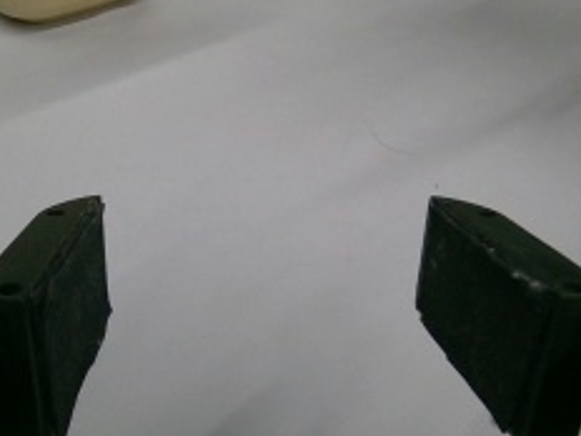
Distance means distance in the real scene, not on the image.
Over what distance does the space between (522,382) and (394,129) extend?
0.17 meters

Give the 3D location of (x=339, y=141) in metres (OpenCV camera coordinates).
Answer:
(0.019, -0.031, 0.224)

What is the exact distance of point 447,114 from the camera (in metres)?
0.25

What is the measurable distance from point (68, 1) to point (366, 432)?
21.7 centimetres

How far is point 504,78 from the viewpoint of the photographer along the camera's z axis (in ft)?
0.92

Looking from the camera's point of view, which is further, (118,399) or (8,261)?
(118,399)

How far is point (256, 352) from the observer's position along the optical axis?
0.500 feet

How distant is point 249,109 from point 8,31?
118 mm

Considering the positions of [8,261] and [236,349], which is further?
[236,349]

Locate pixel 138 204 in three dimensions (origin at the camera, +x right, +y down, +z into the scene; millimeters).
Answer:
(-52, -5, 181)

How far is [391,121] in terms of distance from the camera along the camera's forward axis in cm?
24.0

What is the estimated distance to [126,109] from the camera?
0.21m

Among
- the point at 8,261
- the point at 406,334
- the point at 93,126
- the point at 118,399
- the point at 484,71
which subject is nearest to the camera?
the point at 8,261

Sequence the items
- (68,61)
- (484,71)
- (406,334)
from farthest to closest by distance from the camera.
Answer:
1. (484,71)
2. (68,61)
3. (406,334)

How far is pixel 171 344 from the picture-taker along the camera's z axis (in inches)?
5.84

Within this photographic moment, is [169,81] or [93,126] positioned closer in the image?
[93,126]

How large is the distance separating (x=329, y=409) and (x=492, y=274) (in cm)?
7.6

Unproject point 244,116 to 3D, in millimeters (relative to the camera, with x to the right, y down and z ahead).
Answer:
(-20, -42, 224)

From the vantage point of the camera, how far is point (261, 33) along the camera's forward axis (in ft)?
0.89

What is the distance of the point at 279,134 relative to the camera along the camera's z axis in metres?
0.22

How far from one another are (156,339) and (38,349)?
0.08m

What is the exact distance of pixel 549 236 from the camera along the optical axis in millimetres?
209

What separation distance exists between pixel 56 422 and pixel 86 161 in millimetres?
134
